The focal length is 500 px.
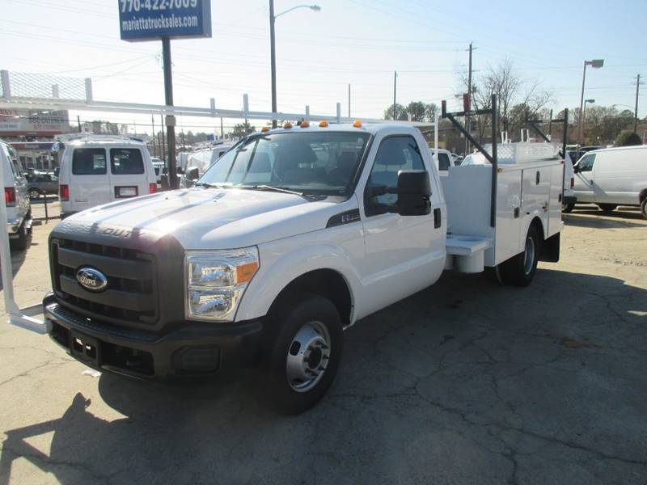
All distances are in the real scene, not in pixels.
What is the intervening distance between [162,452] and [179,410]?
0.53 meters

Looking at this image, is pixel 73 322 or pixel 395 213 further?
pixel 395 213

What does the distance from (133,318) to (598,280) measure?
21.7 feet

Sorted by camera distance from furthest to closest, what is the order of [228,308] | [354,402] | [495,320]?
[495,320] → [354,402] → [228,308]

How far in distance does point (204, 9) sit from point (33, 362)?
1460 cm

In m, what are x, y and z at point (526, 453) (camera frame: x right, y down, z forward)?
(1.25, 1.30, 3.11)

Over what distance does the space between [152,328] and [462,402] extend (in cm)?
229

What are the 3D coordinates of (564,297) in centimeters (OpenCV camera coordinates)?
(307, 71, 644)

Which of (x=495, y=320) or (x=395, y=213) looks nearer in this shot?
(x=395, y=213)

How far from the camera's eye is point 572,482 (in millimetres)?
2818

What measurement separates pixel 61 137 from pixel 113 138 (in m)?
3.77

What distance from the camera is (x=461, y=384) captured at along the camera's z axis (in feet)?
13.3

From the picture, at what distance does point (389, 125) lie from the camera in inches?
180

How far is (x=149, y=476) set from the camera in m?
2.93

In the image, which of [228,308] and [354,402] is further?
[354,402]

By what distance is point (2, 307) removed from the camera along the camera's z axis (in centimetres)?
608

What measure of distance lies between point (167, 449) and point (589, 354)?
373 cm

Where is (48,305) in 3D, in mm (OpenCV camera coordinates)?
(-2004, 456, 3672)

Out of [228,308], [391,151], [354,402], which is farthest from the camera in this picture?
[391,151]

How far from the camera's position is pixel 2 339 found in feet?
16.6

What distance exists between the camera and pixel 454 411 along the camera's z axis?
3631mm

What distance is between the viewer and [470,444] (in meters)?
3.21

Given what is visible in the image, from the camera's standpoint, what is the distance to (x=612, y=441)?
10.5 feet
